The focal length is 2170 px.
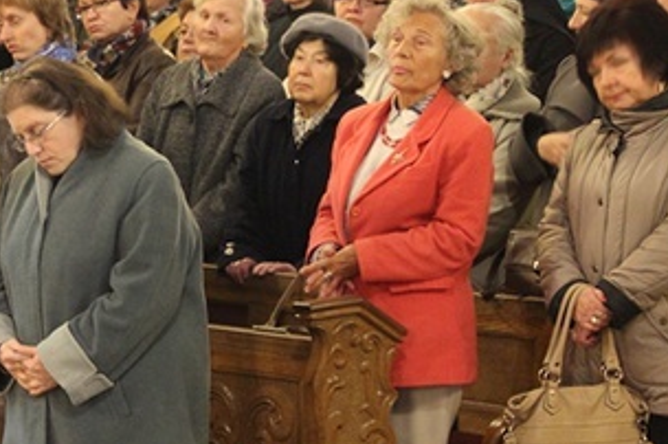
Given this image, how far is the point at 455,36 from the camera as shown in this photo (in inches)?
219

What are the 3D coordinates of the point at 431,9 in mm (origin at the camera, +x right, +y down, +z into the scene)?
(246, -539, 5610)

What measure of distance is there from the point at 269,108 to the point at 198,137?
0.38 metres

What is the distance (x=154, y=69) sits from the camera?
22.8 ft

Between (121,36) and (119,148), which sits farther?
(121,36)

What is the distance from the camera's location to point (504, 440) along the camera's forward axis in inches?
210

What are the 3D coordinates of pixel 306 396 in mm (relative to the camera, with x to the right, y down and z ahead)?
(-65, 418, 5204)

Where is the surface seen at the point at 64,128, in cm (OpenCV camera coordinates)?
(-62, -22, 499)

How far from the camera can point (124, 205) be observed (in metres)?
4.95

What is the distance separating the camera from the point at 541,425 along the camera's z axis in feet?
16.9

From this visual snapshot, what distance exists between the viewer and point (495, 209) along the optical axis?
6122mm

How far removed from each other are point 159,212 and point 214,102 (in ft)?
5.42

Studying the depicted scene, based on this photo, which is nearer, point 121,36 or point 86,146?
point 86,146

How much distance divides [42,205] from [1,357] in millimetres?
366

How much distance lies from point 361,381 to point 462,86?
855 millimetres

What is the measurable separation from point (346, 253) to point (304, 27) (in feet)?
3.03

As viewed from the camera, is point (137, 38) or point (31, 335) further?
point (137, 38)

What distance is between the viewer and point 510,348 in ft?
19.8

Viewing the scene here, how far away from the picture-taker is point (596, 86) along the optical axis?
18.0 ft

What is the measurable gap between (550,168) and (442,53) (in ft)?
2.28

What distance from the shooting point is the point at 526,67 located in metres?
7.04
